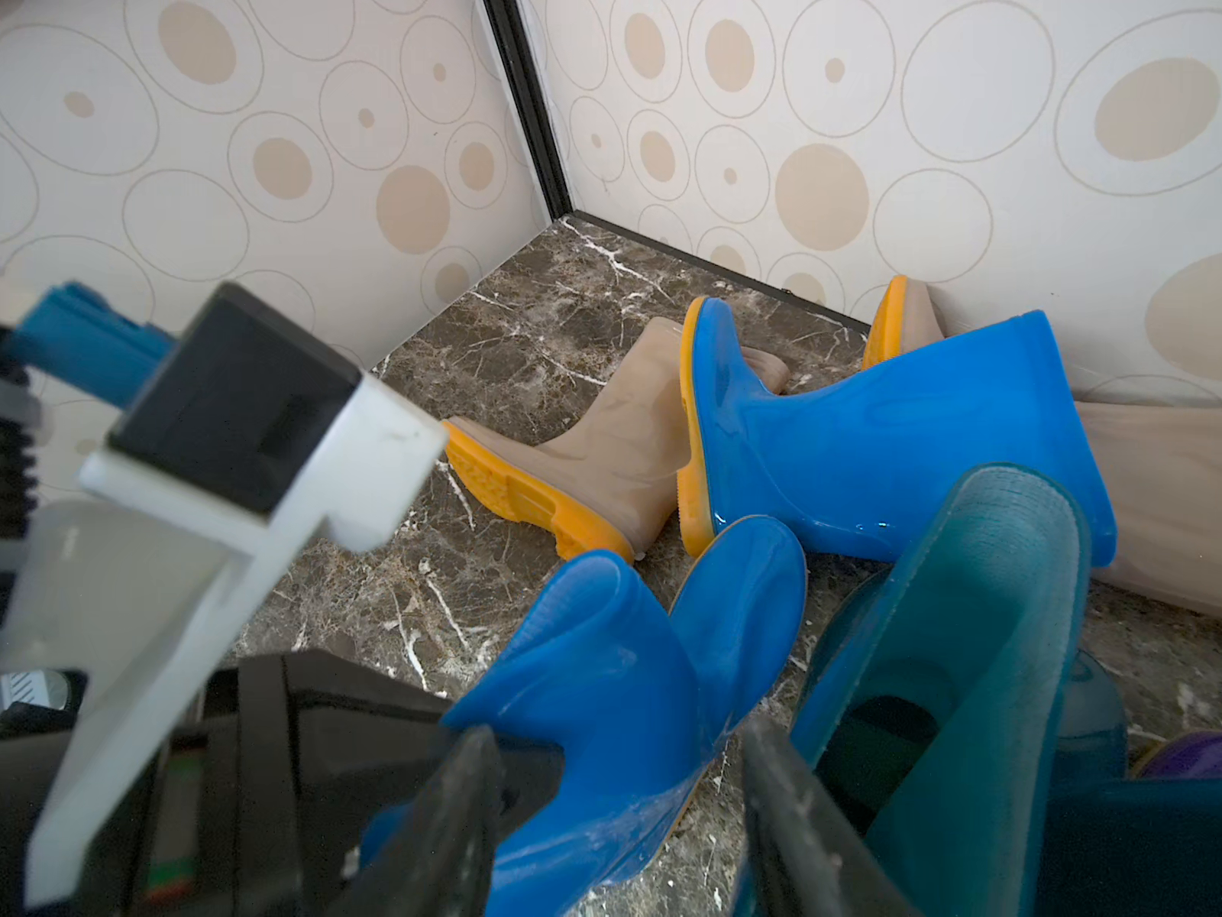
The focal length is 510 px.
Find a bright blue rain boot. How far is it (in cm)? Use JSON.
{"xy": [847, 460], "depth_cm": 38.3}
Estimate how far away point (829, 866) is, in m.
0.060
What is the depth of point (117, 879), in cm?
7.9
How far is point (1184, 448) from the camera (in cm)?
37.0
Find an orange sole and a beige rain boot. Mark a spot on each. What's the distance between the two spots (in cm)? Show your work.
Orange sole: pixel (506, 488), depth ≈ 45.5 cm
Beige rain boot: pixel (1219, 552), depth ≈ 34.0 cm
Difference in the image plane ≈ 50.0 cm
Depth difference = 45.5 - 34.0 = 11.5 cm
Distance = sqrt(difference in the image plane^2 + depth difference^2) = sqrt(50.0^2 + 11.5^2) = 51.3 cm
